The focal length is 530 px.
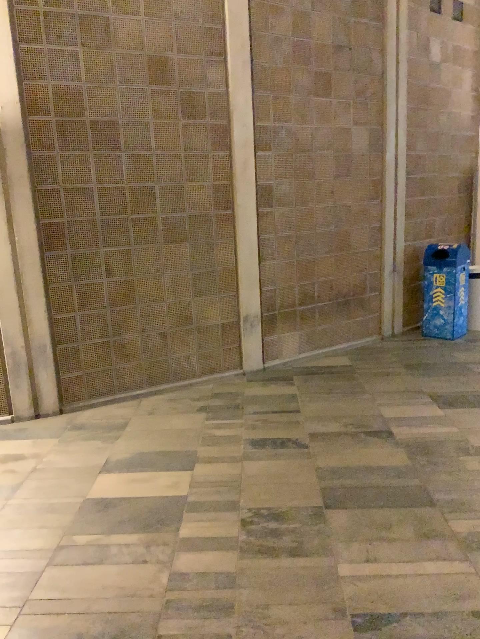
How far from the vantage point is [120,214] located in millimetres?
4375

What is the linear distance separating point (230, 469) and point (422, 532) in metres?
1.21

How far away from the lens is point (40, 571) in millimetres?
2459

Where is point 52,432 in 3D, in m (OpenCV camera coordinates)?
(-1.41, 0.90, 4.01)

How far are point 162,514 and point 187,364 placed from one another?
6.95ft

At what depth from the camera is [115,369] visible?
15.0ft

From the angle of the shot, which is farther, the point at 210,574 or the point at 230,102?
the point at 230,102

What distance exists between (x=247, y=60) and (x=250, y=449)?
3312mm

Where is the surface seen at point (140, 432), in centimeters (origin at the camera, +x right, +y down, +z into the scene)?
(-74, 89, 394)

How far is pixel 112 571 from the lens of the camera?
2439mm

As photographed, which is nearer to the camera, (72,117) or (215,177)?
(72,117)

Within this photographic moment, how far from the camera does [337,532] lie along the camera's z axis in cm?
264

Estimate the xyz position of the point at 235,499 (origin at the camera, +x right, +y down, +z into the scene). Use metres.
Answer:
(-0.02, 1.05, 2.99)

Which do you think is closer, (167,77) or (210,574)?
(210,574)

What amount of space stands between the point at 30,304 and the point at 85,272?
499mm

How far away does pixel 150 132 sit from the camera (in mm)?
4367

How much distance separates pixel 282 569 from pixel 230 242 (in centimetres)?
308

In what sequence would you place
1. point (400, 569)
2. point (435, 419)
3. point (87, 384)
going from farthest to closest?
1. point (87, 384)
2. point (435, 419)
3. point (400, 569)

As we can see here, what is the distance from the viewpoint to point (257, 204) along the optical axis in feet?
16.2

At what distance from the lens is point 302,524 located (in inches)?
107

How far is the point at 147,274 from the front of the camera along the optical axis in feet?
15.0

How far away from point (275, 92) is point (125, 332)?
255 centimetres

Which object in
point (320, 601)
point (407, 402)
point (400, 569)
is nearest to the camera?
point (320, 601)
